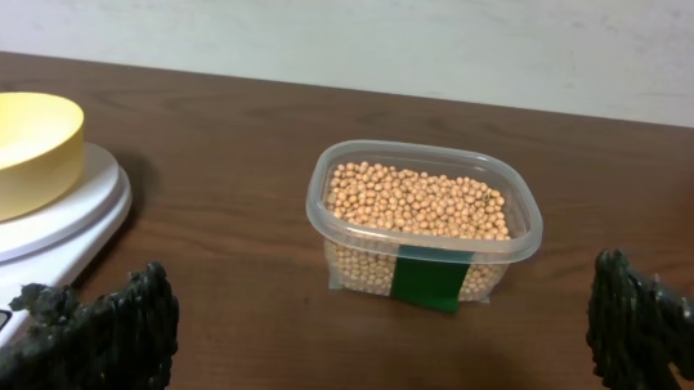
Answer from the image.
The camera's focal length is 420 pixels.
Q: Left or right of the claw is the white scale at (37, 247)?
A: left
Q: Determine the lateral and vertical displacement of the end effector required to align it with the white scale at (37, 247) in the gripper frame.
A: left: 8.5 inches; down: 3.6 inches
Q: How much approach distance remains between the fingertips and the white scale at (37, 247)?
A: 5.6 inches
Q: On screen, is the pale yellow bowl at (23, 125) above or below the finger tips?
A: above
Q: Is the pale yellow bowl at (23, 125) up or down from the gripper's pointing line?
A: down
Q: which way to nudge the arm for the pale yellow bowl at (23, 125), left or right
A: left
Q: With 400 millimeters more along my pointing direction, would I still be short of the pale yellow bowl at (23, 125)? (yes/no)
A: no
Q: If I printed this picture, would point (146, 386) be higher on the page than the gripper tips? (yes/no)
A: no
